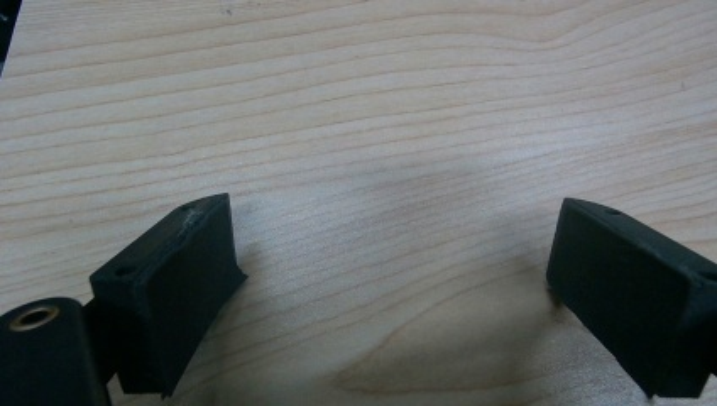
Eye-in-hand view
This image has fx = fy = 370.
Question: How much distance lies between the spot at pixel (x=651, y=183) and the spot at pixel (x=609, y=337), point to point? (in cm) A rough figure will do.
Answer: 7

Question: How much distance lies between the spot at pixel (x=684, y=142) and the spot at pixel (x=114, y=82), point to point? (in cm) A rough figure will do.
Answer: 20

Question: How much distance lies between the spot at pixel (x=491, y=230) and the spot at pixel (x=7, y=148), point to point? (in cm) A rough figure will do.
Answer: 16

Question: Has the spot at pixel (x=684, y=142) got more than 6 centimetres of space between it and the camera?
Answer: yep

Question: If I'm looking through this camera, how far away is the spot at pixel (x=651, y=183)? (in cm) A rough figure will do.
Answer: 11

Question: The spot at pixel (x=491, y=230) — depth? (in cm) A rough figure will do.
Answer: 11

